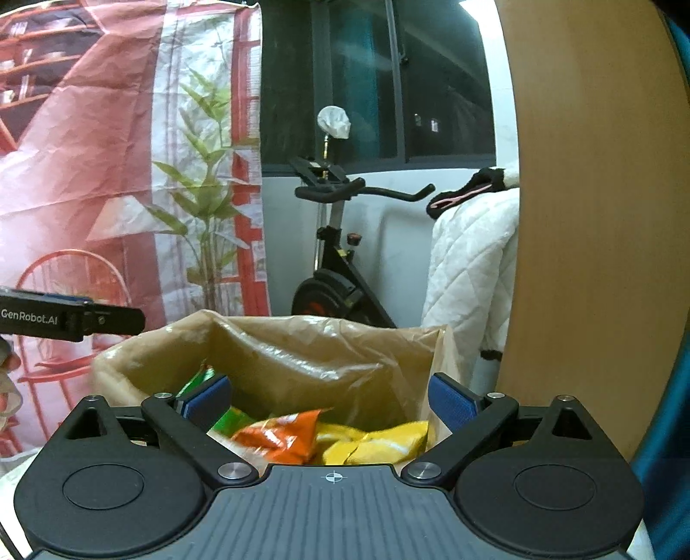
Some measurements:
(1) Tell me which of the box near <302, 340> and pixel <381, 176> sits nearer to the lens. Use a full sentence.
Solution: Comparing the box near <302, 340> with pixel <381, 176>, the nearer to the camera is the box near <302, 340>.
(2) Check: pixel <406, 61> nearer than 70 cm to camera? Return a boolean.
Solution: false
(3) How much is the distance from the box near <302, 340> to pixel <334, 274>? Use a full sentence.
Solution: The real-world distance between the box near <302, 340> and pixel <334, 274> is approximately 92.9 cm.
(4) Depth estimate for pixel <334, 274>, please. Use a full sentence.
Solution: Seen from the camera, pixel <334, 274> lies at a depth of 127.5 cm.
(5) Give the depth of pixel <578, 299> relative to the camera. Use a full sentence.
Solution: Looking through the camera, pixel <578, 299> is about 38.0 cm away.
